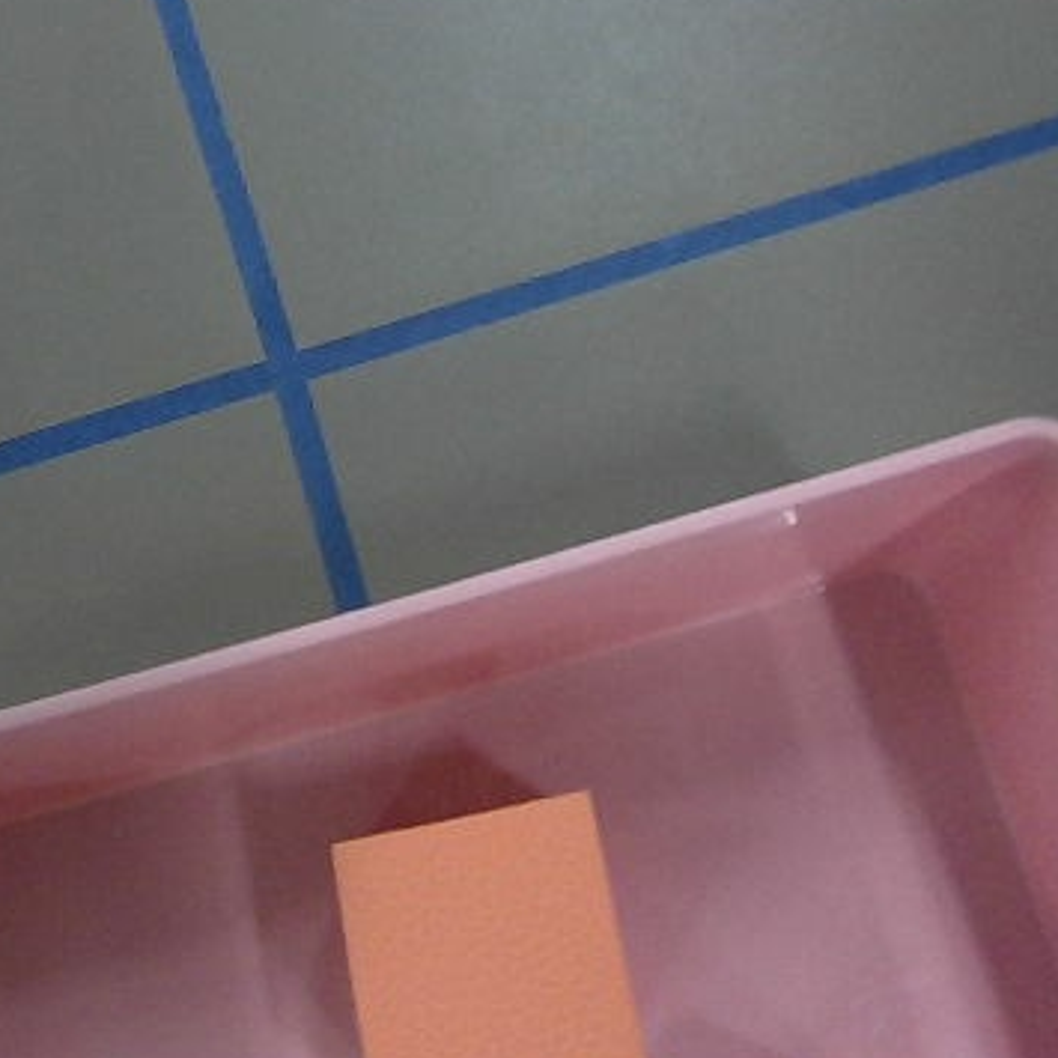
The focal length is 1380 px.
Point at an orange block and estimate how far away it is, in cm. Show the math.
Position in the image: (493, 999)
Endpoints: (354, 988), (619, 932)
Size in pixels = sqrt((619 - 354)^2 + (988 - 932)^2) = 271 px
Actual size ≈ 6.2 cm
Distance from the camera = focal length * actual size / size in pixels = 1380 * 6.2 / 271 = 31.6 cm
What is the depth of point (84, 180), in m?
0.447
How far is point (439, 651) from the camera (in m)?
0.340
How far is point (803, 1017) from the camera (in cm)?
36.3
